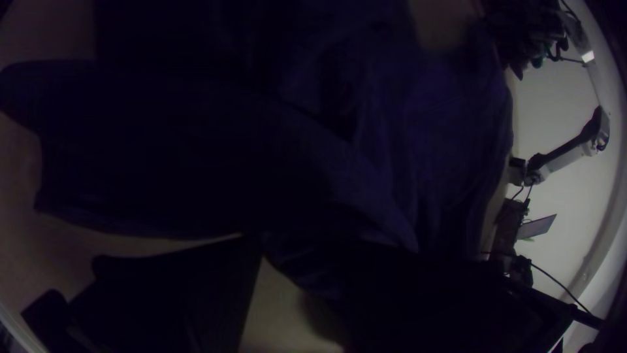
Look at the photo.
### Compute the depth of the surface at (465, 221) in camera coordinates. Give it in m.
0.195

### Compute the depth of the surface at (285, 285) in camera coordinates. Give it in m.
0.140

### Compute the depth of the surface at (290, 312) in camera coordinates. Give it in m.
0.149

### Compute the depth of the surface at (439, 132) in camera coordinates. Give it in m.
0.154

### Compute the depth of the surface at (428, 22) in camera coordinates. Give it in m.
0.160

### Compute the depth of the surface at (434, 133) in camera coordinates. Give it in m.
0.152

